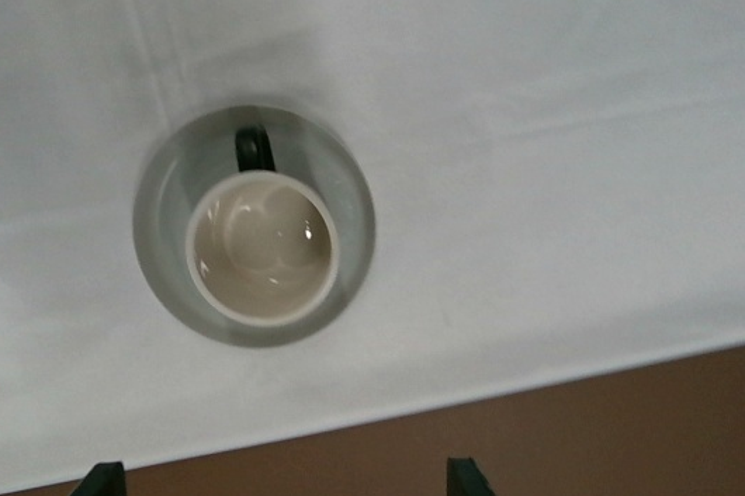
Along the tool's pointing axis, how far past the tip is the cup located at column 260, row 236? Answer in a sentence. Along where the gripper points, the separation between its tips and the cup located at column 260, row 236 is 26.4 centimeters.
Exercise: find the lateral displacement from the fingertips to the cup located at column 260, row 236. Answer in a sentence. Measured left/right from the fingertips, the cup located at column 260, row 236 sits 3.4 centimeters to the left.
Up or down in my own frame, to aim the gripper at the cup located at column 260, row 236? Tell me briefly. The gripper should go up.
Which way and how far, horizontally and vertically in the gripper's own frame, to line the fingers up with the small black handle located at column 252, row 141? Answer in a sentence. The gripper should go 3.2 centimeters to the left and 12.0 centimeters up.
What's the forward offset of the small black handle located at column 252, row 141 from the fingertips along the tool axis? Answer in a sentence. Depth-wise, along the approach, the small black handle located at column 252, row 141 lies in front of the fingers by 19.7 centimeters.
